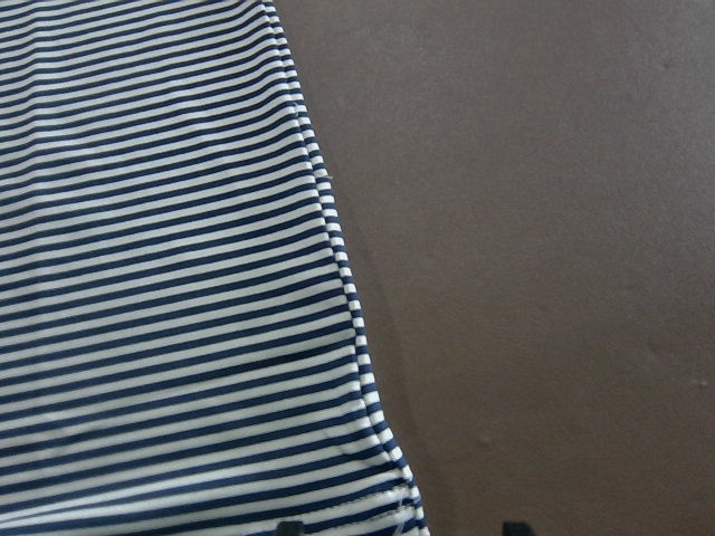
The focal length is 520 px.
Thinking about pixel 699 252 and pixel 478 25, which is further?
pixel 478 25

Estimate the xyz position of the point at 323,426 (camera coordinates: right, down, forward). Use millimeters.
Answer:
(-12, 54, 176)

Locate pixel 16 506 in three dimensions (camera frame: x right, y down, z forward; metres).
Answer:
(-0.118, 0.082, 0.176)

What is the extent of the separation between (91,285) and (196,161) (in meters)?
0.06

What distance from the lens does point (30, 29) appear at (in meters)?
0.24

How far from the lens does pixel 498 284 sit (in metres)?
0.19

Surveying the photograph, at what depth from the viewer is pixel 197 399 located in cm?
18.3

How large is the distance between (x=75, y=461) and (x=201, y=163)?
0.396 ft

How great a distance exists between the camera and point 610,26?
22.1cm

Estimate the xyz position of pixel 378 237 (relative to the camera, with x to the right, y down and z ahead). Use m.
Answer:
(0.007, -0.011, 0.200)

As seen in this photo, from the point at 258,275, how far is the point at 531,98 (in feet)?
0.43

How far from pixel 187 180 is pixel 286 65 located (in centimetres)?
6.6

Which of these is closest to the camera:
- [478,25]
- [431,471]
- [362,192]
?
[431,471]

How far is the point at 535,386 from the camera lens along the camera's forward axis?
0.18m

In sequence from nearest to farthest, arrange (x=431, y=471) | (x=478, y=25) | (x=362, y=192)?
1. (x=431, y=471)
2. (x=362, y=192)
3. (x=478, y=25)

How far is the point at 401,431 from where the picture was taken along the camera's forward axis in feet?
0.58

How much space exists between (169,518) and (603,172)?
20.0 centimetres

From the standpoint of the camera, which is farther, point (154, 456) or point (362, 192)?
point (362, 192)

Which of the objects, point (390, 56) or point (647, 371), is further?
point (390, 56)

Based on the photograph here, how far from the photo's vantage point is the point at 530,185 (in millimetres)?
201

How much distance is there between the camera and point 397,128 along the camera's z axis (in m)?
0.21

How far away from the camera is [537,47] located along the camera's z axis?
0.22 metres

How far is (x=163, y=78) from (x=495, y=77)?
14.5 cm
